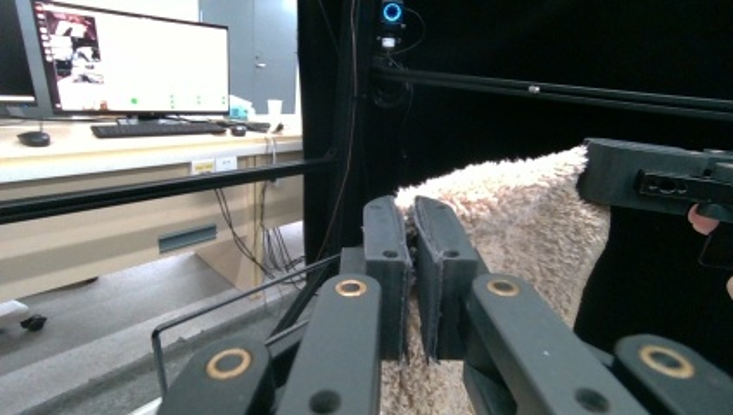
* **the spot at (286, 116) distance from viewpoint:** 7 feet.
* **the spot at (676, 42) range from camera:** 3 feet.
* **the spot at (618, 325) observed depth:** 3 feet.
* **the spot at (254, 272) vs the spot at (417, 137) closest:** The spot at (417, 137).
* **the spot at (16, 236) or the spot at (35, 348) in front:** The spot at (16, 236).
* **est. distance the spot at (254, 272) to the spot at (16, 236):** 3 feet.
* **distance between the spot at (286, 116) and the spot at (676, 42):** 5 feet.
